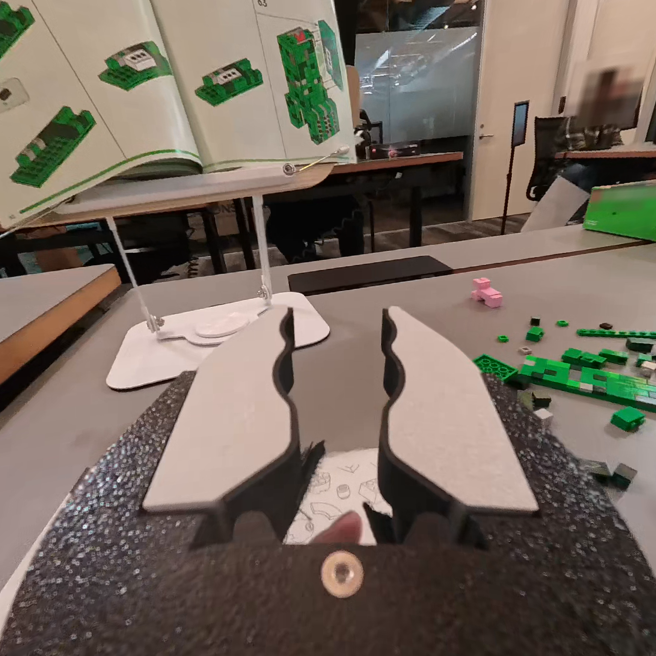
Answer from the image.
Who's closer to the camera, the grey table at pixel <61, 448> or point <616, 481>?
Answer: Point <616, 481> sits closer.
What's the depth to point <148, 34>? No need to be exact.
Answer: The camera is 28 centimeters from point <148, 34>.
Point <166, 528> further away than the booklet at pixel <141, 57>?
Answer: Nope
Compute the depth of point <511, 280> in camera coordinates. No need to be exact.
Answer: Approximately 47 centimeters.
Give the depth of point <559, 280> relative to the camera. No need to be exact.
Answer: Estimated at 45 centimeters.
Depth of point <209, 42> from the viewer? No need to be exact.
Answer: About 32 centimeters from the camera.
